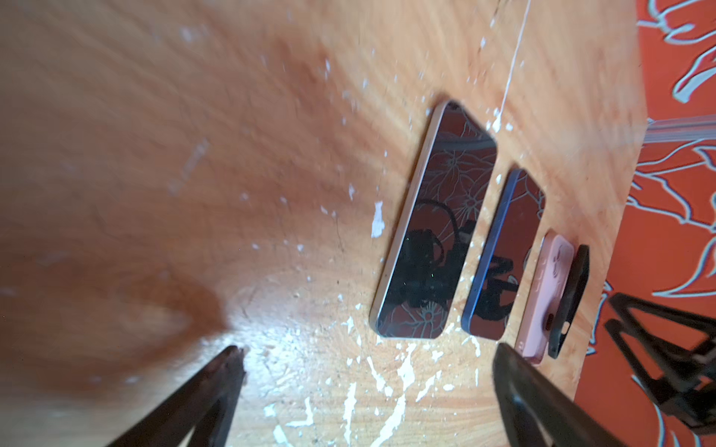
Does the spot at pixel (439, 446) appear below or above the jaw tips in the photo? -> below
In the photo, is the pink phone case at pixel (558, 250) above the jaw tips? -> yes
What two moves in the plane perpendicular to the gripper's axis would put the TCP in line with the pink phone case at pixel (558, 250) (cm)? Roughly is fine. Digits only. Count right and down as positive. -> +24, +8
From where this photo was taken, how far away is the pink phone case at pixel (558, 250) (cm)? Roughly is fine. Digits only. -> 30
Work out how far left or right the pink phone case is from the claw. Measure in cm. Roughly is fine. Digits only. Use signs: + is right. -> +24
